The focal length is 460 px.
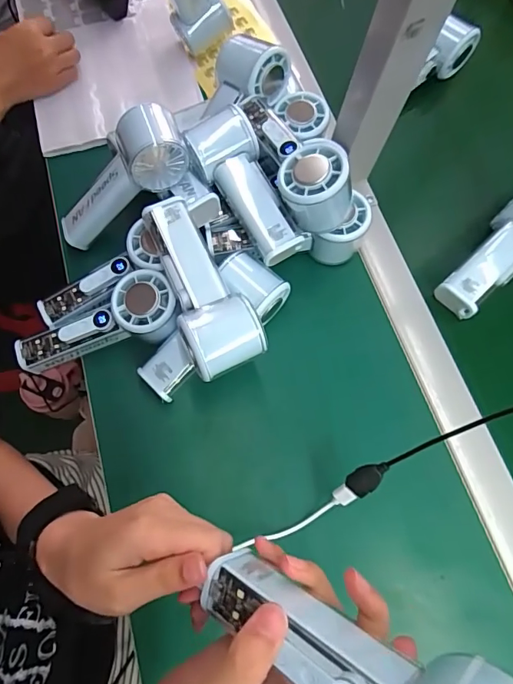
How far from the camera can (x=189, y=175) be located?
1.380 feet

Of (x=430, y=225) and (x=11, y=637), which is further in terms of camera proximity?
(x=430, y=225)

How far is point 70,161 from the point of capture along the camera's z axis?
1.672 ft

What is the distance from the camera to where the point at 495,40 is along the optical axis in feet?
2.606

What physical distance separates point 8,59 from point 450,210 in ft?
3.200

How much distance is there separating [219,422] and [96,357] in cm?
13.3

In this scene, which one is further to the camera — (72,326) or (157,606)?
(157,606)

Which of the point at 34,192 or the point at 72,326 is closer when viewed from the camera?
the point at 72,326

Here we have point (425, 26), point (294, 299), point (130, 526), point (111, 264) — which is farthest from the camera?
point (294, 299)

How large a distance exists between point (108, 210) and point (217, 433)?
0.774ft

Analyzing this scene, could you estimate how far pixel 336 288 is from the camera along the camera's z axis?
482 mm

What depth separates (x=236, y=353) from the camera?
14.48 inches

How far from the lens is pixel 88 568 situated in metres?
0.263

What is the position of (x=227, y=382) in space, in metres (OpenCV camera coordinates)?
(-0.030, 0.037, 0.447)

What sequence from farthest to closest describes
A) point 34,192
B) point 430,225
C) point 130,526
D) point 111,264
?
point 430,225 → point 34,192 → point 111,264 → point 130,526

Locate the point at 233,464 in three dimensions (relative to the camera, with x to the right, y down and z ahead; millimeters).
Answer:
(-23, 107, 417)

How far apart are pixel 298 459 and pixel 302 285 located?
0.168 metres

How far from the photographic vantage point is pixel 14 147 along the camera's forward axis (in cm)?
48.0

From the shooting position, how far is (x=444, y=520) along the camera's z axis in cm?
41.8

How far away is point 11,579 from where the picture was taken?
349 mm

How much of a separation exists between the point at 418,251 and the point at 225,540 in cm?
109.6

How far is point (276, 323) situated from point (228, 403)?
0.093 m

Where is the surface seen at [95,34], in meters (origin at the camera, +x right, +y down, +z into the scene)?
(-0.214, -0.408, 0.566)
